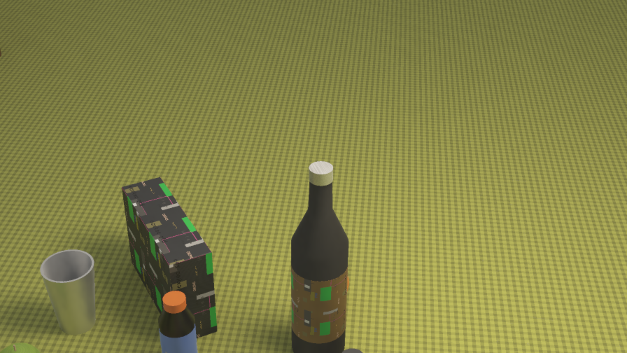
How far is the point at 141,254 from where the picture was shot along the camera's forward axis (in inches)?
51.77

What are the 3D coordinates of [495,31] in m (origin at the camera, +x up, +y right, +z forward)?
(0.360, 0.450, 2.172)

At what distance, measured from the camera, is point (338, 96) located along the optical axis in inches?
74.03

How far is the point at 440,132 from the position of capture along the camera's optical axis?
1756 mm

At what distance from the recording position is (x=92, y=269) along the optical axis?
1226mm

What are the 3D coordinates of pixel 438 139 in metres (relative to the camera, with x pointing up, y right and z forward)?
(0.074, 0.247, 1.735)

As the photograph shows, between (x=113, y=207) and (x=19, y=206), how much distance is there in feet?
0.536

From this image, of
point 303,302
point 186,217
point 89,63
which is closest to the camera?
point 303,302

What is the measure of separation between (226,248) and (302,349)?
11.18 inches

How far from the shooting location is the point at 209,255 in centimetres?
119.4

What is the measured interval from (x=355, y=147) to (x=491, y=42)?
1.972 feet

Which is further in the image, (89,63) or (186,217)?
(89,63)

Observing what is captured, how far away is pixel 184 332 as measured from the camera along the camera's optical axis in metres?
1.162

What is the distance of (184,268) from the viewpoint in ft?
3.885

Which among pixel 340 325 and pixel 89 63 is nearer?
pixel 340 325

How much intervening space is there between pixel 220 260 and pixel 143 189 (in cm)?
18.3

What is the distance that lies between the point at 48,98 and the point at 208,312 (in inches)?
32.41

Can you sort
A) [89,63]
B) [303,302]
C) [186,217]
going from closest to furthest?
[303,302]
[186,217]
[89,63]

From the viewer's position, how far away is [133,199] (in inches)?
50.98

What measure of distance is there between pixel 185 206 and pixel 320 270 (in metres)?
0.474

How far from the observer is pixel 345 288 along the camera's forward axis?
117.4cm

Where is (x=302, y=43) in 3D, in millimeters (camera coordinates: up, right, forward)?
(318, -26, 2101)
